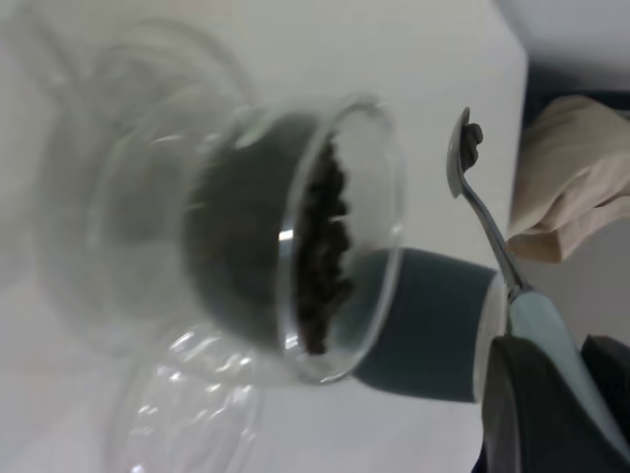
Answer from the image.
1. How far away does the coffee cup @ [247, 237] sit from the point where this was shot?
Roughly 17.8 cm.
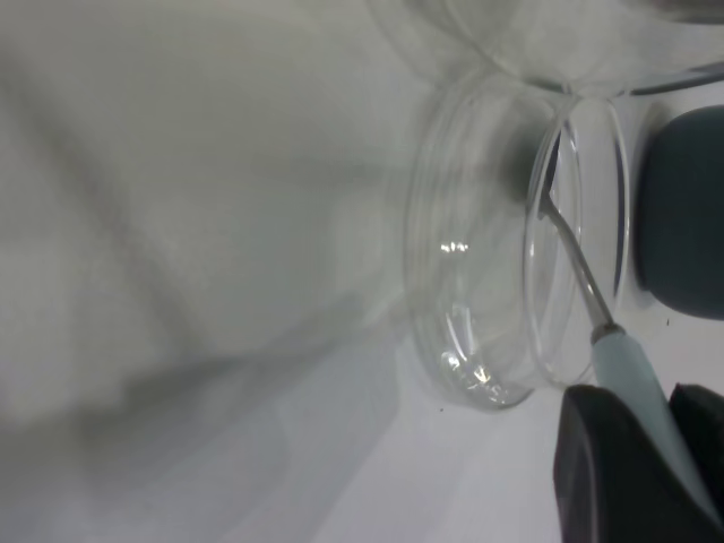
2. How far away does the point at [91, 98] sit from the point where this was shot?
Roughly 9.5 cm.
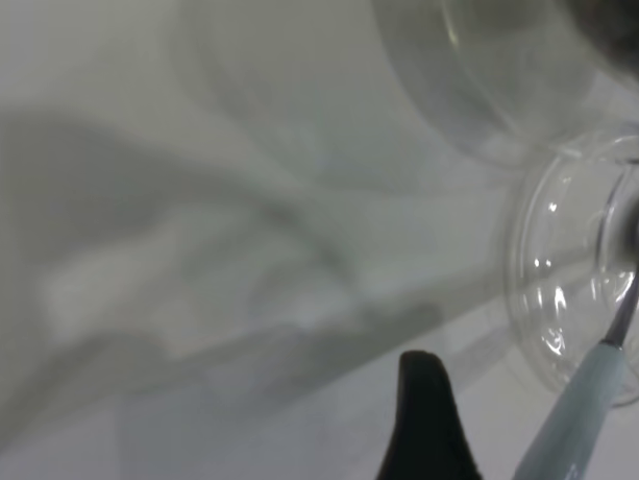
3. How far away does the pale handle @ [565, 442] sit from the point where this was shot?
Roughly 13.0 cm.
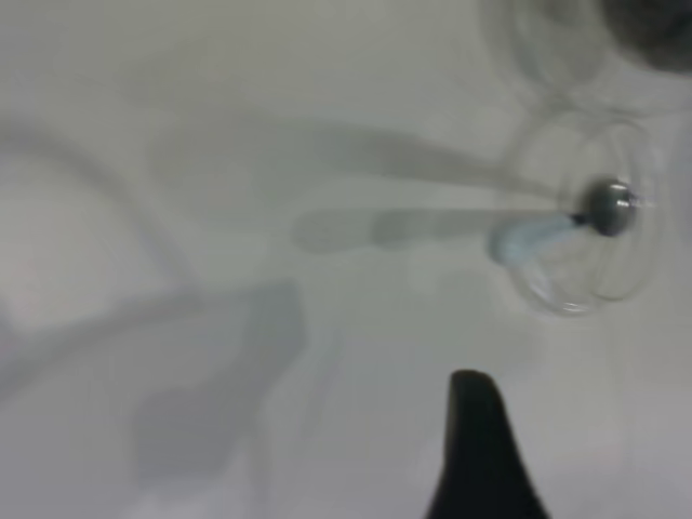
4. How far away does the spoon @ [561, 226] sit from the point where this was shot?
Roughly 29.4 cm.
